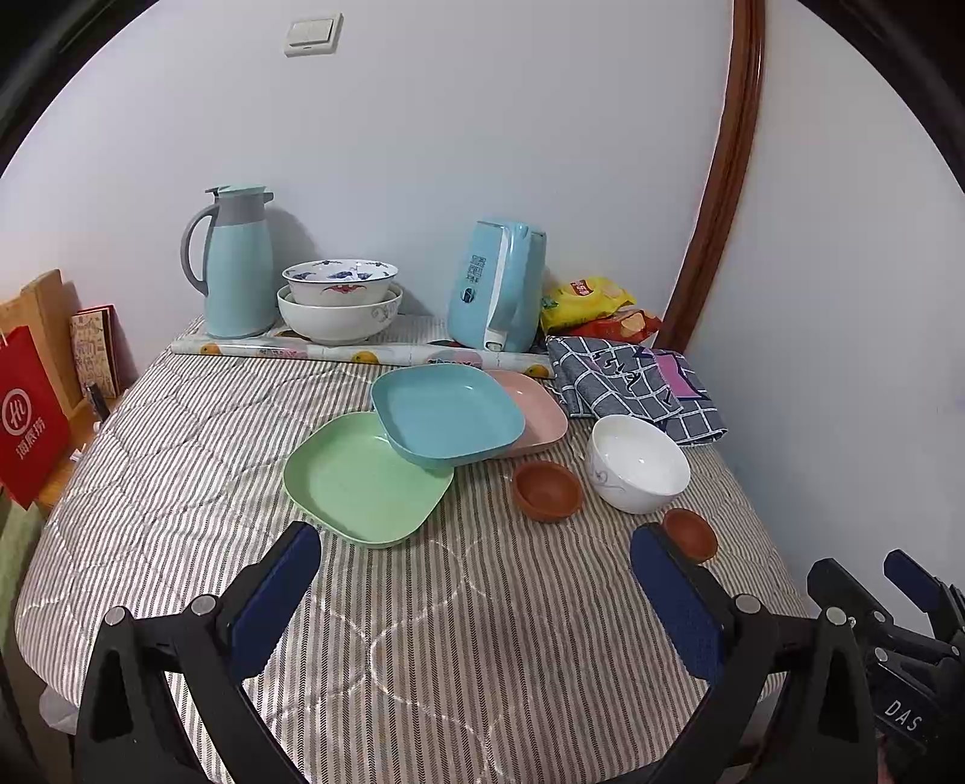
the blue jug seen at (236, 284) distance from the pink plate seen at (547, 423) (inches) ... 19.3
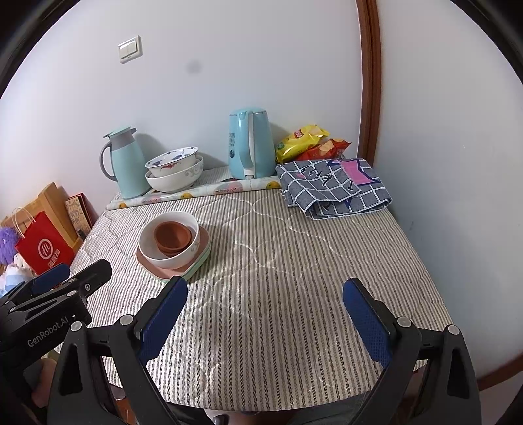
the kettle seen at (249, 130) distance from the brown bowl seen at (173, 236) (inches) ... 12.6
